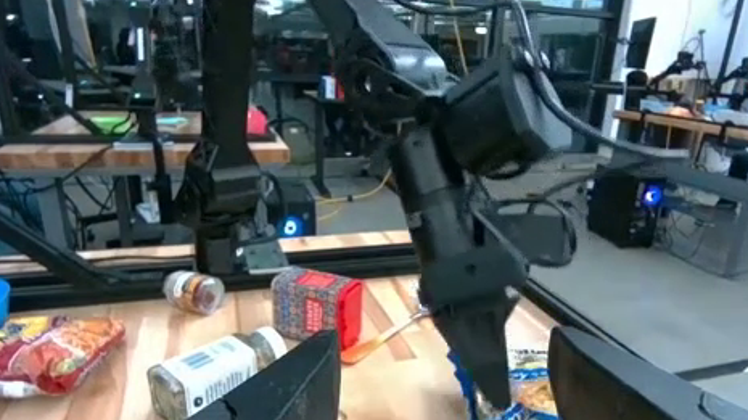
Relative to the packet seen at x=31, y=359, which way is the small bottle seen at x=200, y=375 in the photo: right or left? Return JSON.
Answer:
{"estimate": "right"}
Can you tell me whether the gripper should move up or down in the image to get away from the small bottle? Return JSON.
Answer:
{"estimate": "up"}
